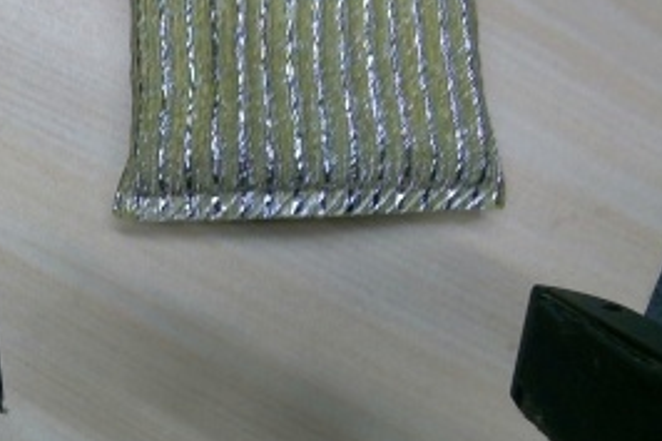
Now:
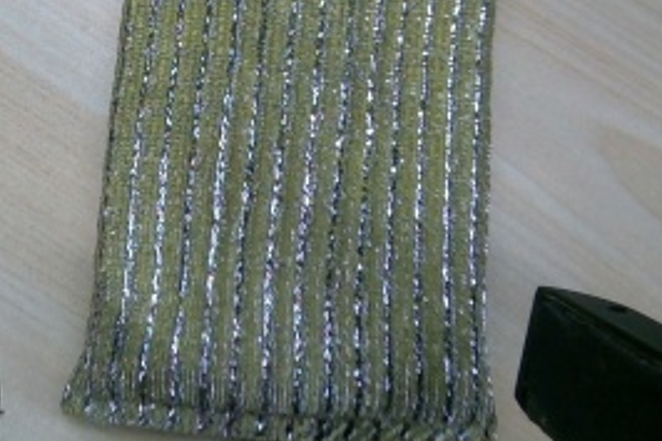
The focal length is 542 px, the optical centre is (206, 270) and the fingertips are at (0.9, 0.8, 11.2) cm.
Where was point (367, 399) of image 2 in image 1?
[389, 161]
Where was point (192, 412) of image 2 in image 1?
[234, 197]
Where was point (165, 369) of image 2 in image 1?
[208, 151]
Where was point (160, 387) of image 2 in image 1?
[205, 170]
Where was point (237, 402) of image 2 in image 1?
[275, 174]
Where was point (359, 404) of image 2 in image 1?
[383, 168]
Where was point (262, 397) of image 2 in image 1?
[297, 166]
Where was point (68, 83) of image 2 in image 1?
out of view
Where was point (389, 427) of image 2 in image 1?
[411, 189]
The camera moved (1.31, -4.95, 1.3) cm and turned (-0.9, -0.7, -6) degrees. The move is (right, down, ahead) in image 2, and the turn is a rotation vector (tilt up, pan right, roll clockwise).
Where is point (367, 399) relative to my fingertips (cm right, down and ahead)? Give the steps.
In image 1: (389, 161)
Lens distortion: small
With the camera's turn undone = (389, 161) rotated by (0.9, 0.7, 6) degrees = (408, 172)
Disparity in y = 172 − 399 = -227 px
Pixels from centre = 172 − 270 = -98 px
Depth = (focal length × move down − pixels from centre × move ahead) / disparity = (542 × (-4.95) − (-98) × 1.3) / (-227) = (-2682.9 − (-127.4)) / (-227) = -2555.5 / (-227) = 11.3 cm
Right of the camera = (x − centre x) × depth / focal length = (367 − 206) × 11.3 / 542 = 3.4 cm
Down from the camera = (y − centre y) × depth / focal length = (399 − 270) × 11.3 / 542 = 2.7 cm
From the fingertips = (right, down, depth) − fingertips = (3.4, 2.7, 11.3) − (0.9, 0.8, 11.2) = (2.5, 1.9, 0.1) cm
Would the fingertips close on that exact spot? maybe
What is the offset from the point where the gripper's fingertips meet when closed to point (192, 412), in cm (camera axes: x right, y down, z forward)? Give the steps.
In image 1: (234, 197)
Lens distortion: small
With the camera's turn undone = (234, 197) rotated by (0.9, 0.7, 6) degrees = (249, 192)
Disparity in y = 192 − 412 = -220 px
Pixels from centre = 192 − 270 = -78 px
Depth = (focal length × move down − pixels from centre × move ahead) / disparity = (542 × (-4.95) − (-78) × 1.3) / (-220) = (-2682.9 − (-101.4)) / (-220) = -2581.5 / (-220) = 11.7 cm
Right of the camera = (x − centre x) × depth / focal length = (192 − 206) × 11.7 / 542 = -0.3 cm
Down from the camera = (y − centre y) × depth / focal length = (412 − 270) × 11.7 / 542 = 3.1 cm
From the fingertips = (right, down, depth) − fingertips = (-0.3, 3.1, 11.7) − (0.9, 0.8, 11.2) = (-1.2, 2.3, 0.5) cm
Would the fingertips close on that exact spot? no
